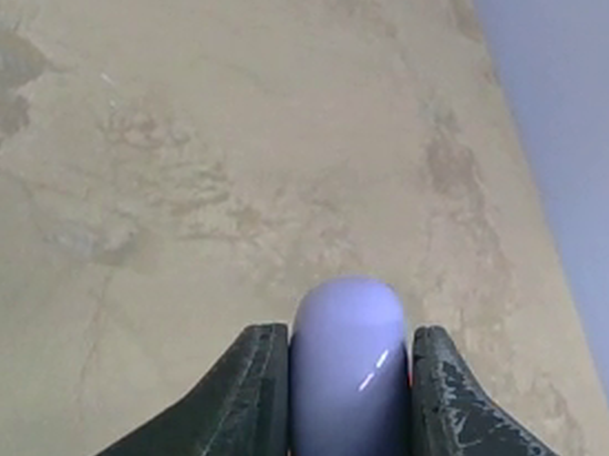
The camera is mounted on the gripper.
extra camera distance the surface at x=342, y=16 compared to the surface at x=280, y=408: 453 mm
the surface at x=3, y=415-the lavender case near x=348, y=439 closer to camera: the lavender case near x=348, y=439
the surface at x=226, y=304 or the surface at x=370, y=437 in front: the surface at x=370, y=437
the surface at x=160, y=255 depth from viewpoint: 379 mm
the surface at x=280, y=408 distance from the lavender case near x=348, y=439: 16 mm
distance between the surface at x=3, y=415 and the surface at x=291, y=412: 193 mm
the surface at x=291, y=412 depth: 138 mm
